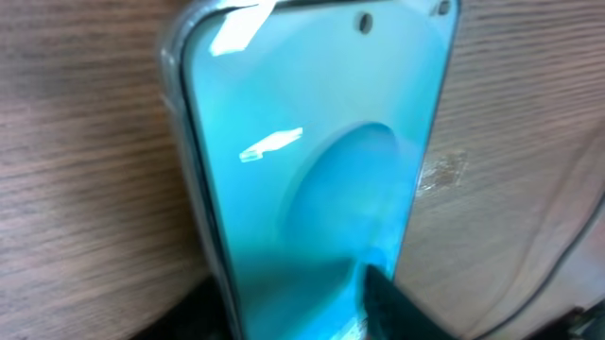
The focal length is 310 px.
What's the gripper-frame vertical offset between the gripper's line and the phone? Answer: Go 61 millimeters up.
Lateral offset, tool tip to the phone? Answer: 1 millimeter to the right to line up with the phone.
